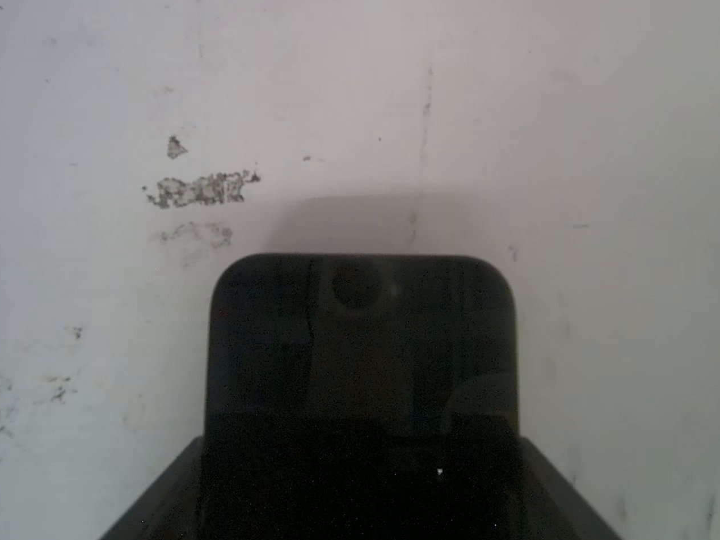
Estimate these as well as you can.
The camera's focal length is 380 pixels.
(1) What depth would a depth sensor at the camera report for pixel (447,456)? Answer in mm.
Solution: 85 millimetres
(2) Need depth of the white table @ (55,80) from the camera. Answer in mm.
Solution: 107 millimetres
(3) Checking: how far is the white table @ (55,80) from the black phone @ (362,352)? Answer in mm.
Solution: 113 millimetres
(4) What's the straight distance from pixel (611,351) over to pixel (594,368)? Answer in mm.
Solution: 7 millimetres
